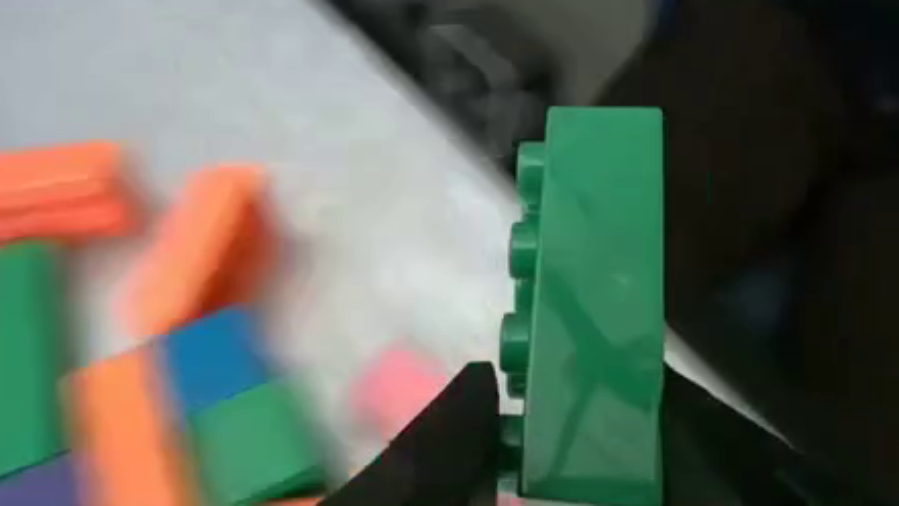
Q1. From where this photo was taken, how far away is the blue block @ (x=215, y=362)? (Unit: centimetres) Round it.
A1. 20 centimetres

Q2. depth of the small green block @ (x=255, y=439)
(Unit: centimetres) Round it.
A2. 18 centimetres

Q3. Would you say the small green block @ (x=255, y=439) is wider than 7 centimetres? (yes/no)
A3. no

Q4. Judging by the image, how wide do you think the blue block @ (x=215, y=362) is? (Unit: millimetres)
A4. 26 millimetres

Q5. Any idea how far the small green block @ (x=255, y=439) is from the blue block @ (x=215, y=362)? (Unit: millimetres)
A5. 29 millimetres

